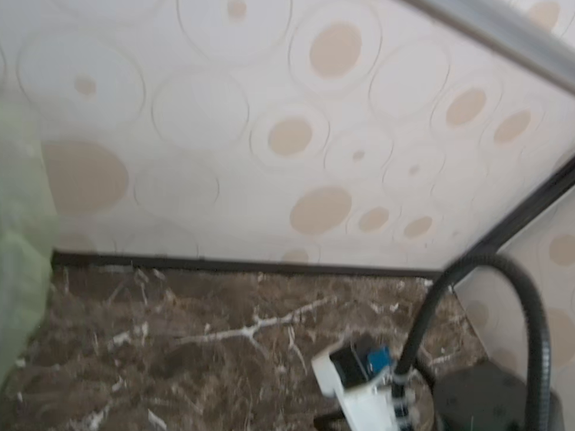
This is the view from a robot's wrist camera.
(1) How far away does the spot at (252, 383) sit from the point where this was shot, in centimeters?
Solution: 49.6 centimeters
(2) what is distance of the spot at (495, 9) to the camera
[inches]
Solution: 16.2 inches
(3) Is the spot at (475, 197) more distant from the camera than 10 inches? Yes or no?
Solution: Yes
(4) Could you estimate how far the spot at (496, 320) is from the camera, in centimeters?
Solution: 80.0 centimeters
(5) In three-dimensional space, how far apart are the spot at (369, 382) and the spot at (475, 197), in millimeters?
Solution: 542 millimeters
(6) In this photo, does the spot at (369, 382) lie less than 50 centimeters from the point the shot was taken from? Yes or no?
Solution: Yes
